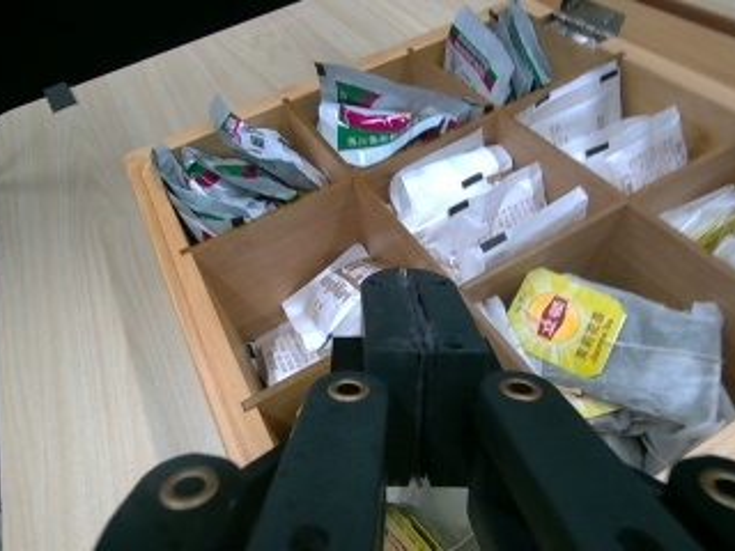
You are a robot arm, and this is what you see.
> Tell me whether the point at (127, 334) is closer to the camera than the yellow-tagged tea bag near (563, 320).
no
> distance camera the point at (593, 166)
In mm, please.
It's about 199 mm away.
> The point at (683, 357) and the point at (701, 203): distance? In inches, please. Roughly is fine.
Close to 3 in.
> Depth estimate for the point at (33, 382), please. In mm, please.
It's 244 mm away.
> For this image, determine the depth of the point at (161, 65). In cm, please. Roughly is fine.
It's about 44 cm away.
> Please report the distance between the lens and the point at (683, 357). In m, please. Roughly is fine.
Around 0.15 m.
